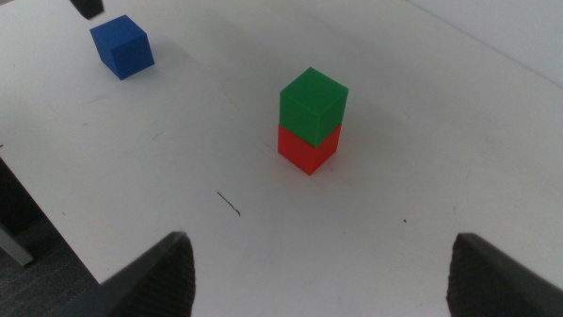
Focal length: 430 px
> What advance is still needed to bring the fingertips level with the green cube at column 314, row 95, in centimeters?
30.6 centimetres.
